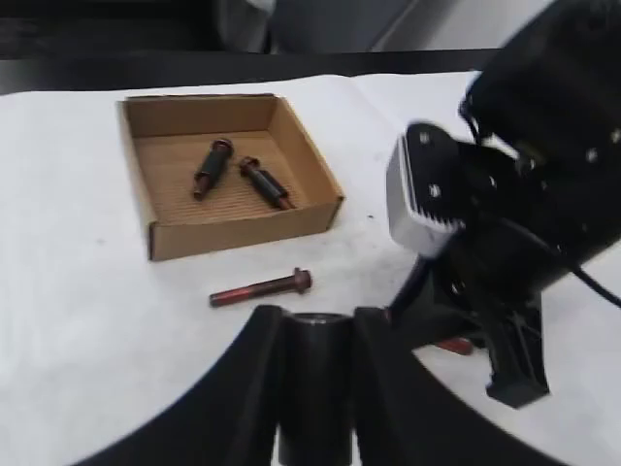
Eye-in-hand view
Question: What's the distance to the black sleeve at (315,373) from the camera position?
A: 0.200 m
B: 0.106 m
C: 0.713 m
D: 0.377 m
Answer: B

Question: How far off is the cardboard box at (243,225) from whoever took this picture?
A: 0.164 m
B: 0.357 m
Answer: B

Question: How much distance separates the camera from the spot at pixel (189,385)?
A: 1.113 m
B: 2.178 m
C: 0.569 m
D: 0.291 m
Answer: D

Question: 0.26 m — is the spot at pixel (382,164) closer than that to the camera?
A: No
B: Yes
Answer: A

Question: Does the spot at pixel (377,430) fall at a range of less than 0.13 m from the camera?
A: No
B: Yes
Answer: B

